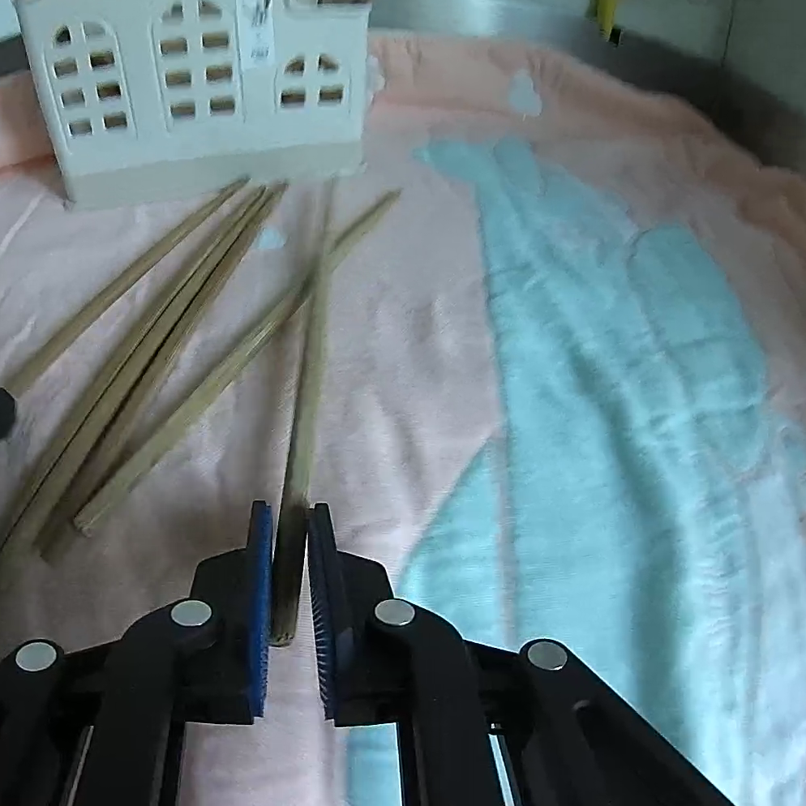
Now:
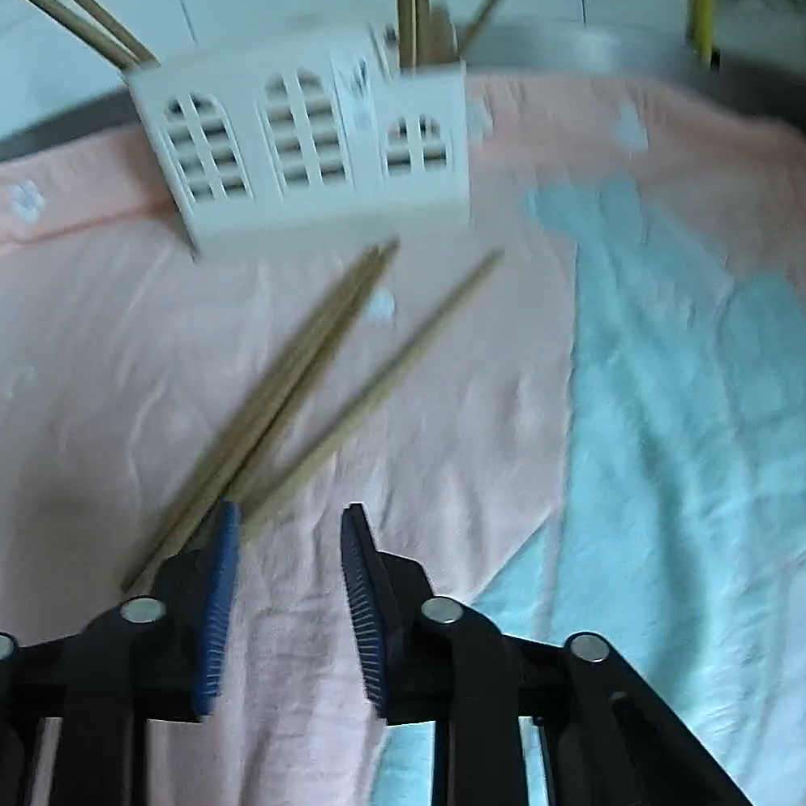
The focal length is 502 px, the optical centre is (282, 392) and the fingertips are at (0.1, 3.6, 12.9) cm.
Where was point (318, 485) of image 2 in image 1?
[216, 417]
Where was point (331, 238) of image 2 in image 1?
[214, 179]
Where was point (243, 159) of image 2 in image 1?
[129, 91]
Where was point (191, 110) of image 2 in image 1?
[81, 38]
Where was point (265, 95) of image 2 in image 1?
[161, 22]
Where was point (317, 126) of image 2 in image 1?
[211, 58]
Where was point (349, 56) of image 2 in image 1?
out of view
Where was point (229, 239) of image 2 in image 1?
[105, 179]
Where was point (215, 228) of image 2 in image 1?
[91, 167]
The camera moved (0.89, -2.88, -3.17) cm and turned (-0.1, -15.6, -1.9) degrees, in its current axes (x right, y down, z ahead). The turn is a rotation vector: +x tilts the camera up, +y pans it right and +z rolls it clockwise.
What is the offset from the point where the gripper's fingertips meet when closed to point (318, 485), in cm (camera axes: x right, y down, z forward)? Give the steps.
Match in image 1: (216, 417)
Lens distortion: small
Corrected for the turn = (216, 417) rotated by (0.1, 15.6, 1.9) degrees = (353, 416)
Disparity in y = 416 - 485 = -69 px
Pixels from centre = 416 - 392 = 24 px
Depth = (focal length · move down - pixels from centre · move ahead) / disparity = (502 · (-2.88) - 24 · (-3.17)) / (-69) = (-1445.76 - (-76.08)) / (-69) = -1369.68 / (-69) = 19.9 cm
Right of the camera = (x - centre x) · depth / focal length = (318 - 282) · 19.9 / 502 = 1.4 cm
Down from the camera = (y - centre y) · depth / focal length = (485 - 392) · 19.9 / 502 = 3.7 cm
From the fingertips = (right, down, depth) - fingertips = (1.4, 3.7, 19.9) - (0.1, 3.6, 12.9) = (1.3, 0.1, 7.0) cm
Between the fingers? no
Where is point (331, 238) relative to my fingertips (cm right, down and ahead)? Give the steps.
Match in image 1: (214, 179)
Lens distortion: too large to triangulate
Depth ≈ 30.5 cm
Right of the camera ≈ 3.1 cm
Down from the camera ≈ -9.7 cm
From the fingertips = (right, down, depth) - fingertips = (3.1, -9.7, 30.5) - (0.1, 3.6, 12.9) = (3.0, -13.3, 17.6) cm
Between the fingers? no
